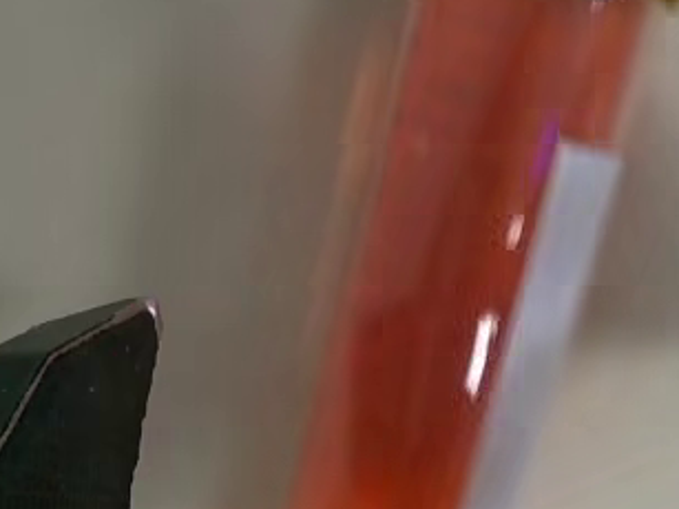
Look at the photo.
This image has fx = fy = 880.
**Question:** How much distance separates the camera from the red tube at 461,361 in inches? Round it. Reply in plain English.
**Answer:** The camera is separated from the red tube at 461,361 by 4 in.

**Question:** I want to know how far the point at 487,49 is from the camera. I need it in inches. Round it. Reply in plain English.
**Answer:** The point at 487,49 sits 4 in from the camera.

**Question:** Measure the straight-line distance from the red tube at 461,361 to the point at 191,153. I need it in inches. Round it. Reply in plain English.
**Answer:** The Euclidean distance from the red tube at 461,361 to the point at 191,153 measures 2 in.

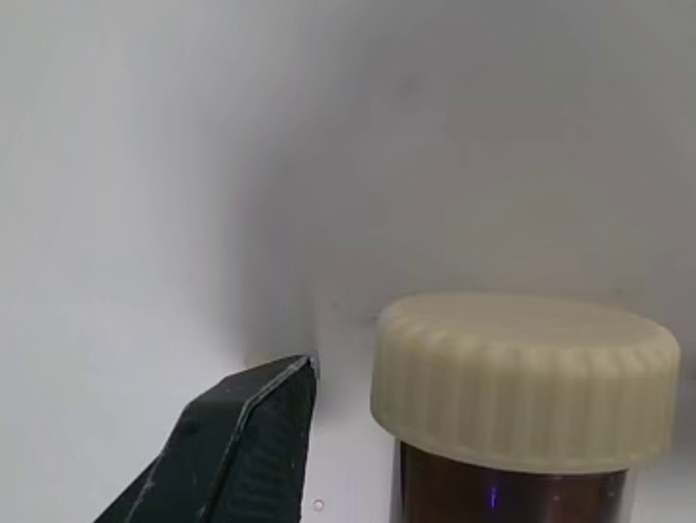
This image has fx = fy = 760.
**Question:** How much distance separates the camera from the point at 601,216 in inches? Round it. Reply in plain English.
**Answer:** The camera is separated from the point at 601,216 by 4 in.

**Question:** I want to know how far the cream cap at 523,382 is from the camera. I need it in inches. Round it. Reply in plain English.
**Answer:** The cream cap at 523,382 sits 3 in from the camera.

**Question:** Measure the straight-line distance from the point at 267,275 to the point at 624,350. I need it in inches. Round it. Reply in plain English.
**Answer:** The Euclidean distance from the point at 267,275 to the point at 624,350 measures 2 in.

